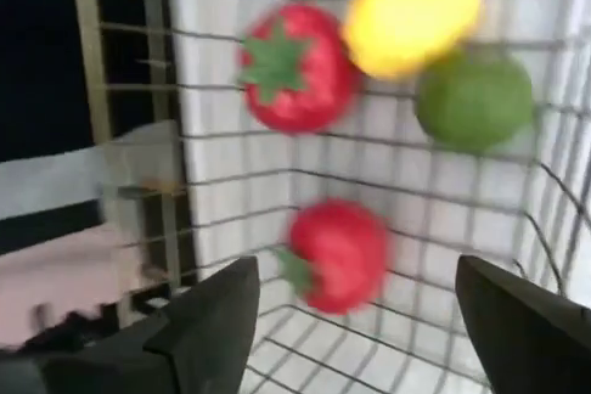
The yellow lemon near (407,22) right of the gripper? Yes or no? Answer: yes
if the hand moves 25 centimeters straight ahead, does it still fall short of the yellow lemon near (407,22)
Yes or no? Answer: no
